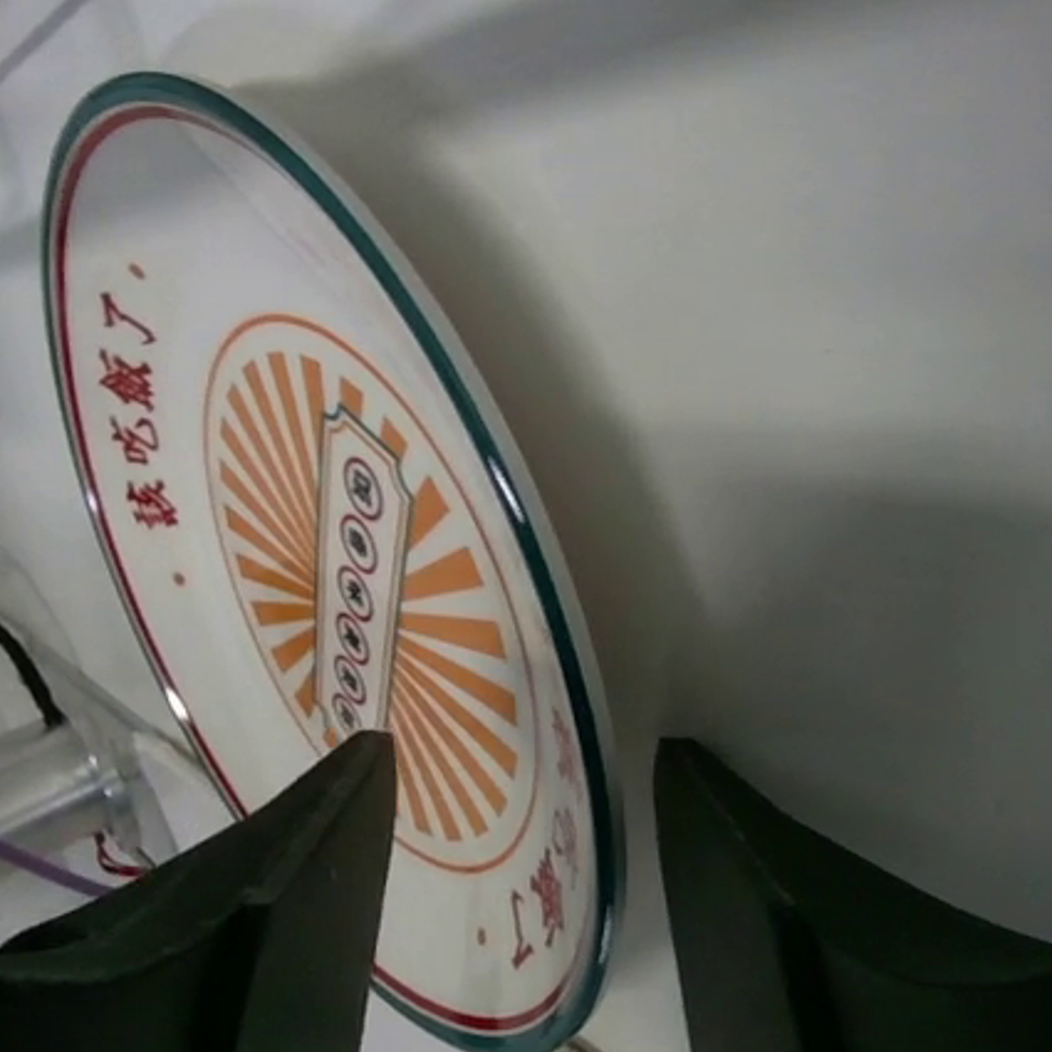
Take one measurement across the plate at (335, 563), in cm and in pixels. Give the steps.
True span ~ 17.7 cm
Edge pixels: (116, 81), (555, 1045)
Apparent span = sqrt((555 - 116)**2 + (1045 - 81)**2) = 1059 px
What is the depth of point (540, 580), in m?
0.119
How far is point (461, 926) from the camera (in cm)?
20.1
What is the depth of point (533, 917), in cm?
17.2
